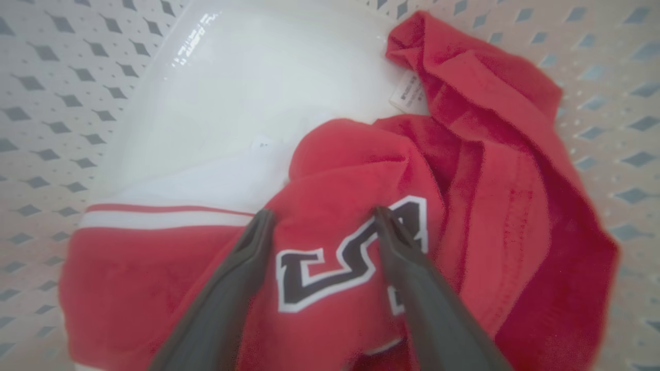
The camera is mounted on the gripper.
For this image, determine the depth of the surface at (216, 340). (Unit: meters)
0.059 m
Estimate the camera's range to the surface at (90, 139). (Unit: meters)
0.125 m
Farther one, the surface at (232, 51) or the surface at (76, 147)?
the surface at (232, 51)
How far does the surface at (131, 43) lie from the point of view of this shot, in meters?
0.126 m
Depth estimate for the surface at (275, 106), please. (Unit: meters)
0.157 m
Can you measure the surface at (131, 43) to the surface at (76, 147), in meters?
0.061 m
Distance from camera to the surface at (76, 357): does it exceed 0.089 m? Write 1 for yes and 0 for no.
1
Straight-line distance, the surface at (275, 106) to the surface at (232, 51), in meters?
0.041 m
